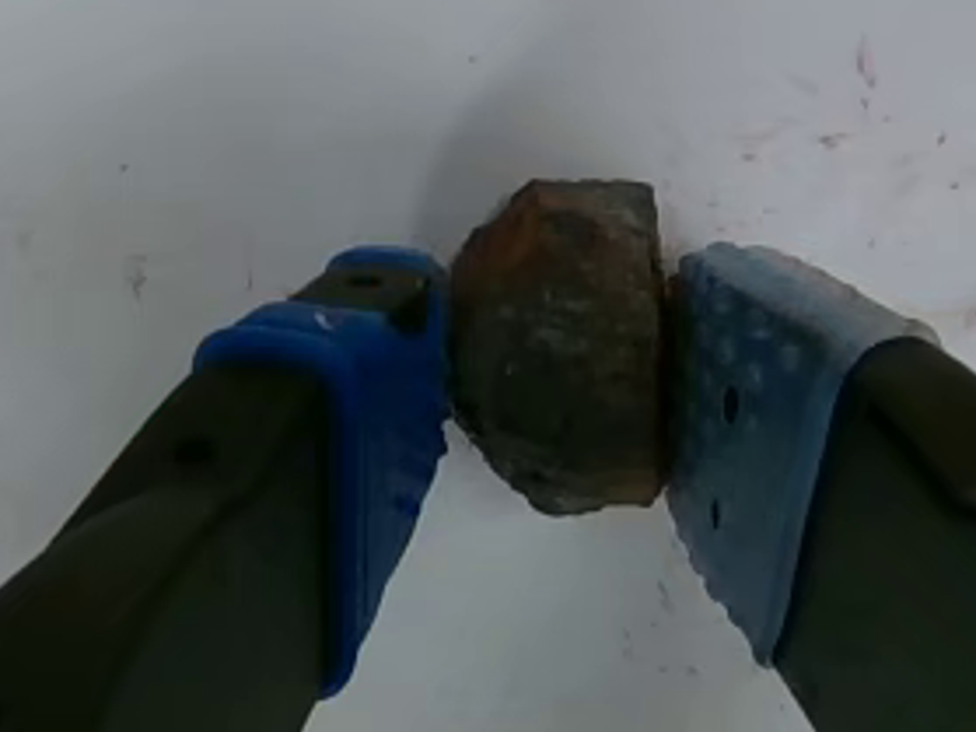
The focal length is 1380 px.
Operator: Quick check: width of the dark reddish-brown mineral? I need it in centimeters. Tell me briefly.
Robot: That'd be about 2.0 centimeters.
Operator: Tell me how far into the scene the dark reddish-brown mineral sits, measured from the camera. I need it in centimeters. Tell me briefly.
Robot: 12.5 centimeters from the camera.
